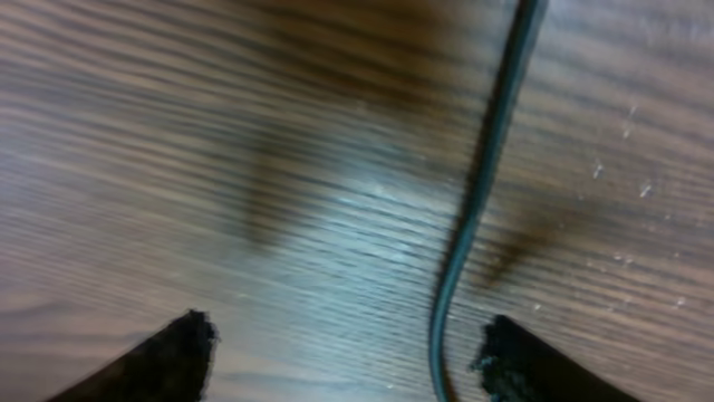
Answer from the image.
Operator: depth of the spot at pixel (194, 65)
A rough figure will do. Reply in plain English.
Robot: Looks like 9 cm.
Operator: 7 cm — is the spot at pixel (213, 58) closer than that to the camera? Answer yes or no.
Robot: No.
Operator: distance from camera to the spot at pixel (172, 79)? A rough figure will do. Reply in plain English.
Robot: Its depth is about 9 cm.
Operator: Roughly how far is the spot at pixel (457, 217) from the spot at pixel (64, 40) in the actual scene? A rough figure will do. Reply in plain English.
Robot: Around 11 cm, point to point.
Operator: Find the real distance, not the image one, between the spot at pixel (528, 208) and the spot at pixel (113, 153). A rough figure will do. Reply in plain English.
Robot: Around 12 cm, point to point.
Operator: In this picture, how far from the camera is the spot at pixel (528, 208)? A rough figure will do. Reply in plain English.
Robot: Depth: 9 cm.
